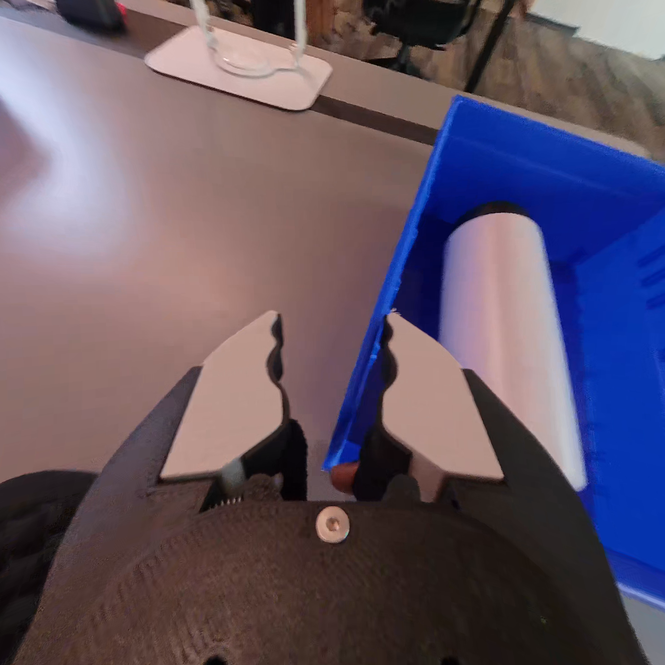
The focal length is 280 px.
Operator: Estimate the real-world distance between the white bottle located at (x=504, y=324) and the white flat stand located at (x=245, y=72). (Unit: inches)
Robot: 18.6
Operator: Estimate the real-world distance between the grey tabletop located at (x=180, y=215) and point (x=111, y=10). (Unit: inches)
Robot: 15.9
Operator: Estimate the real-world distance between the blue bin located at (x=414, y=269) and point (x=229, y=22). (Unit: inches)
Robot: 22.0
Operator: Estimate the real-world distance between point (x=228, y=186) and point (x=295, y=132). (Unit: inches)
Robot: 5.2
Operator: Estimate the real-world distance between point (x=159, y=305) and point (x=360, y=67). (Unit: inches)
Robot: 20.1
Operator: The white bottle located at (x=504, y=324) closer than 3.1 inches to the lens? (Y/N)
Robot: N
